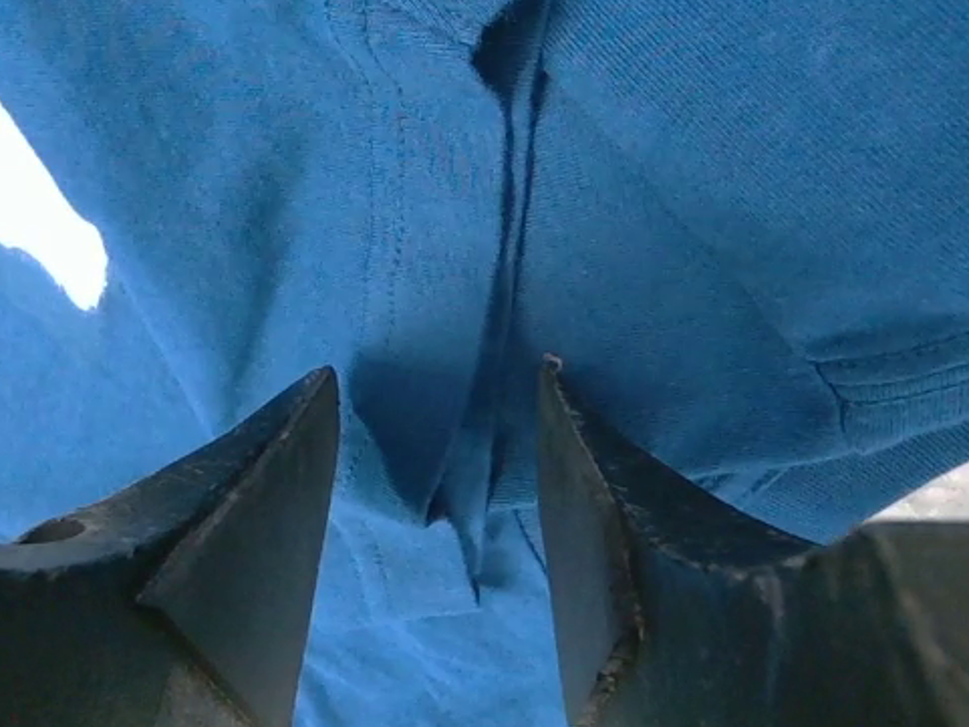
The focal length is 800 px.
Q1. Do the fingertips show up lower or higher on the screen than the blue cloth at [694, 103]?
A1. lower

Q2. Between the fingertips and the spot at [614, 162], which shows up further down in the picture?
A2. the fingertips

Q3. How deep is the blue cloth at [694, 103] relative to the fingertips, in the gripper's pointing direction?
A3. 0.9 centimeters

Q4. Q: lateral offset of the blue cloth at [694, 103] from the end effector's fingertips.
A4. right: 3.7 centimeters

